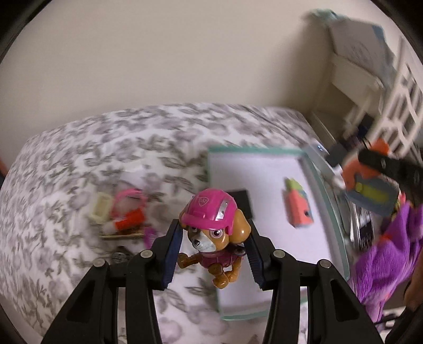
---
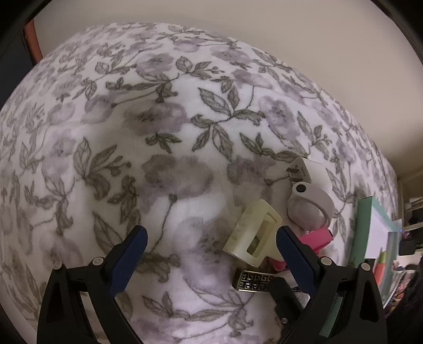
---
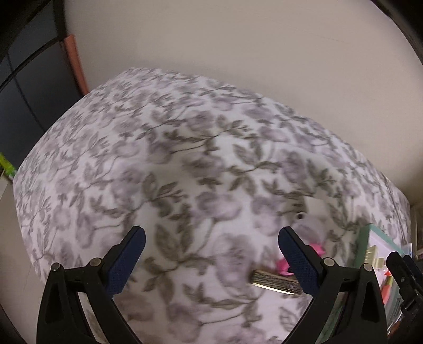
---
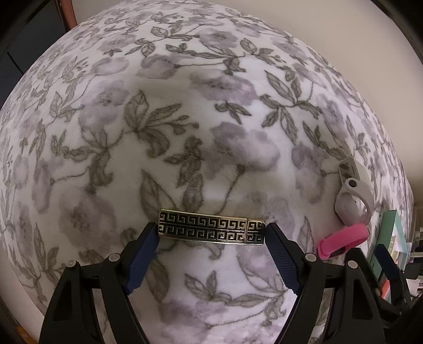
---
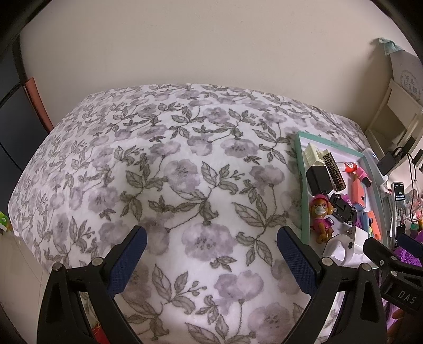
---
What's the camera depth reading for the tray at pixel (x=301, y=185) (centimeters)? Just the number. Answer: 26.1
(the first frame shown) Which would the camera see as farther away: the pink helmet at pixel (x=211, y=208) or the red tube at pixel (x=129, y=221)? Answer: red tube
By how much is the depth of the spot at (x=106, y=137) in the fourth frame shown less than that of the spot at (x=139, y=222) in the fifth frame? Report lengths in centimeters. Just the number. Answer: 11.0
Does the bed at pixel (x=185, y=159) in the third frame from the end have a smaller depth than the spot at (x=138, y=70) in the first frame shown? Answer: yes
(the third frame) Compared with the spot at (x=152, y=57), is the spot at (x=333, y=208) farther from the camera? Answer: no
